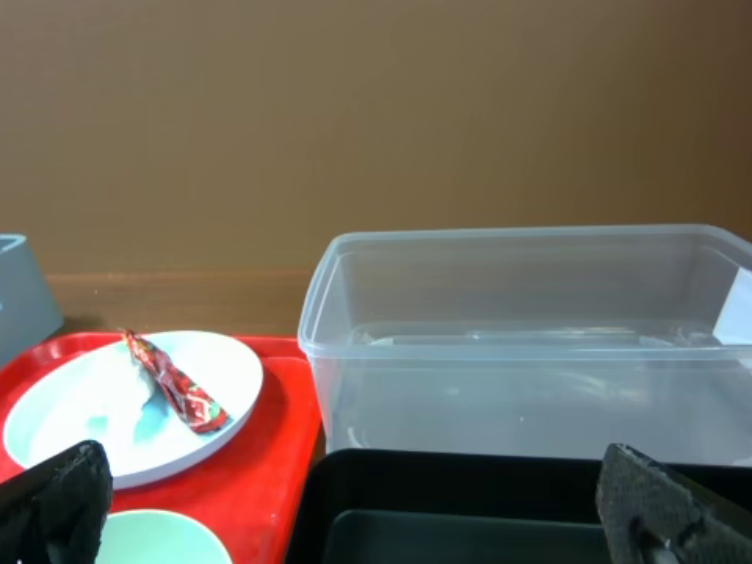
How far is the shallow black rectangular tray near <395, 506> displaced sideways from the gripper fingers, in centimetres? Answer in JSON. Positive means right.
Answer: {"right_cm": 2.4}
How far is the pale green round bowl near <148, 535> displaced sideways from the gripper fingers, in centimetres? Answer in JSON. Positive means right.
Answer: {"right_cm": -10.4}
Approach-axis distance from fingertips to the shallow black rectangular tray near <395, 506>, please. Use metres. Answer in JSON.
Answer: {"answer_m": 0.147}
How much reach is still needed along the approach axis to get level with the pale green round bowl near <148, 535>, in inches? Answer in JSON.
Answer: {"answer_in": 4.2}
